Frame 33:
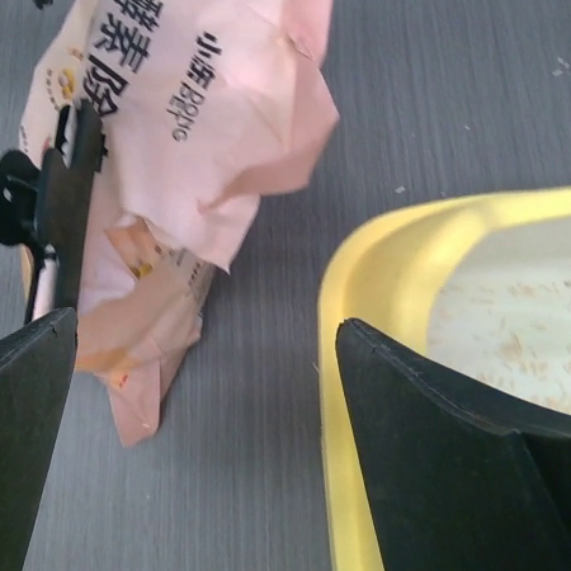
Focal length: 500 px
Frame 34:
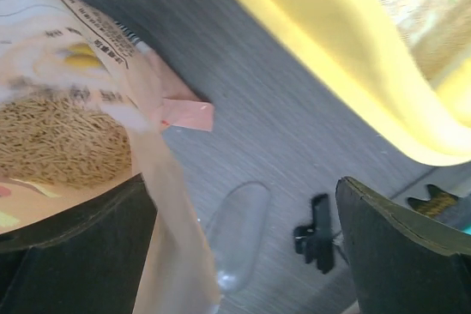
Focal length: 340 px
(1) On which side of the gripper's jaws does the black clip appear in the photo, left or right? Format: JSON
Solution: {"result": "right"}
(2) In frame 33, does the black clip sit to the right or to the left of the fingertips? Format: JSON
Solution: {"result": "left"}
